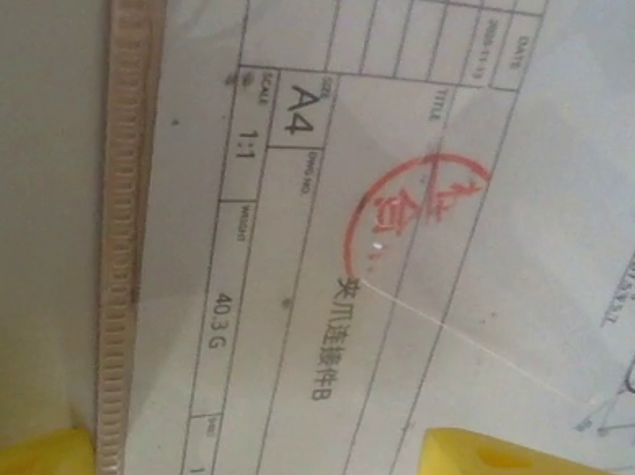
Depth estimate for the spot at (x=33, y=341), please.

roughly 80 mm

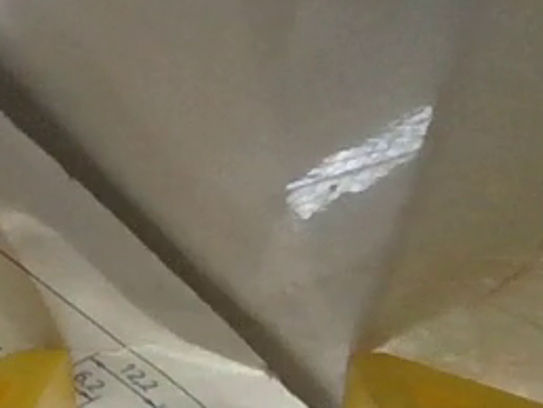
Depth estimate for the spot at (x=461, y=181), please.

roughly 70 mm

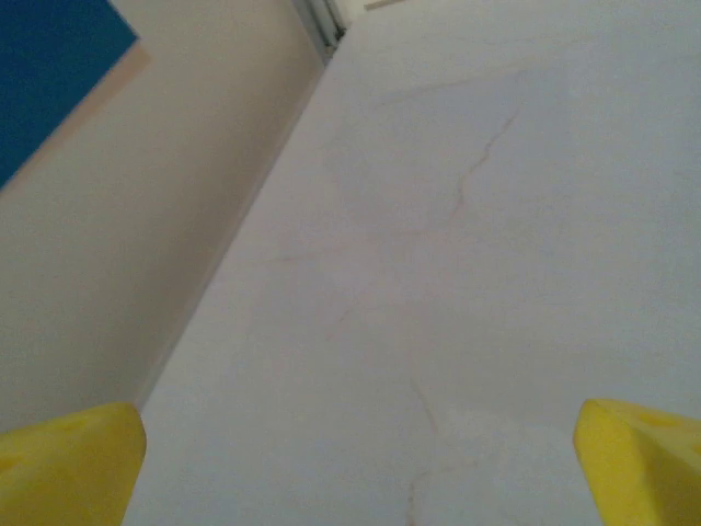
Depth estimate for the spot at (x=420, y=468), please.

roughly 201 mm

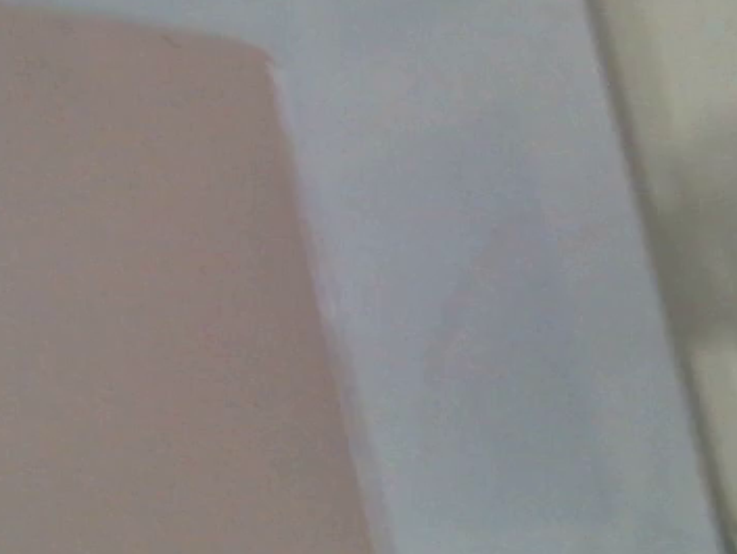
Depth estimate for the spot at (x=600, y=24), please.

roughly 704 mm

